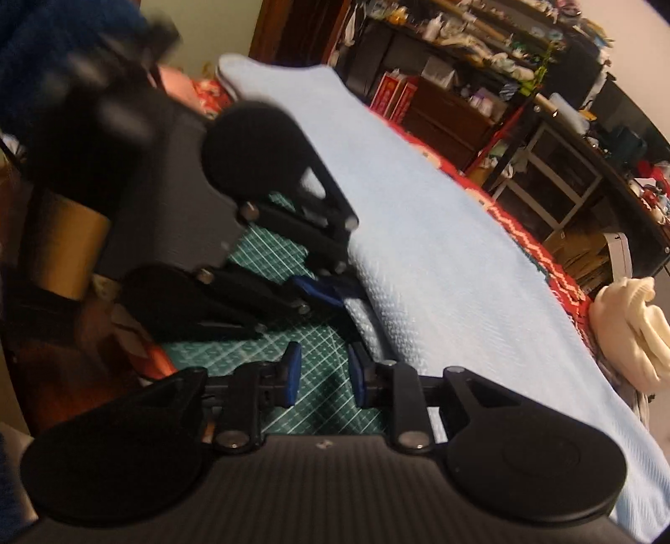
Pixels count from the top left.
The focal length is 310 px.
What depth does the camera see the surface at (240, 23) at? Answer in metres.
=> About 1.12 metres
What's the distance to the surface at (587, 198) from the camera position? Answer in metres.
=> About 1.24 metres
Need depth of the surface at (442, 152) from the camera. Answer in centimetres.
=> About 160 centimetres
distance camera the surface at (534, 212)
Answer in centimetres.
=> About 152 centimetres
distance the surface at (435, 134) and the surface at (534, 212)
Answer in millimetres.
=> About 754 millimetres
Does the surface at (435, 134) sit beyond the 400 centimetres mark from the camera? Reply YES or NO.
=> NO
